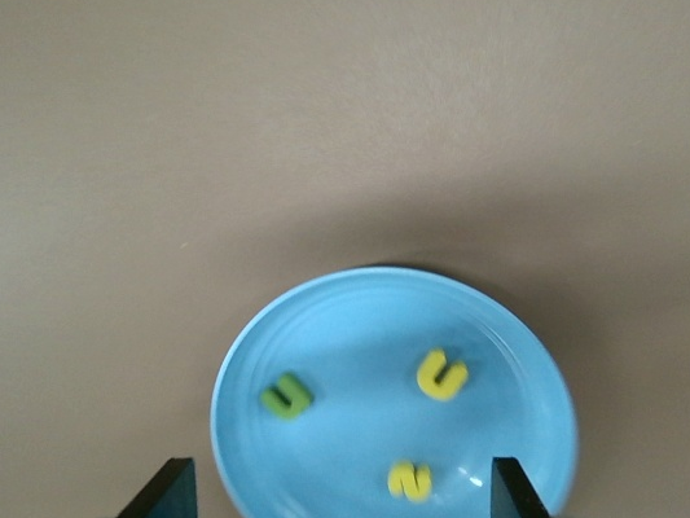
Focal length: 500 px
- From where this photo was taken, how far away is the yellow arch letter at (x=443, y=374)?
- Roughly 10.6 in.
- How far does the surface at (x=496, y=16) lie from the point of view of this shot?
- Its depth is about 9.3 in.
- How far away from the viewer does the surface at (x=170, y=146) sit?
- Estimated at 10.9 in.
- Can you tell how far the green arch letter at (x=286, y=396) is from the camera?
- Looks like 11.4 in.
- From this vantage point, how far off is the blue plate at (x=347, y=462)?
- About 11.5 in from the camera.
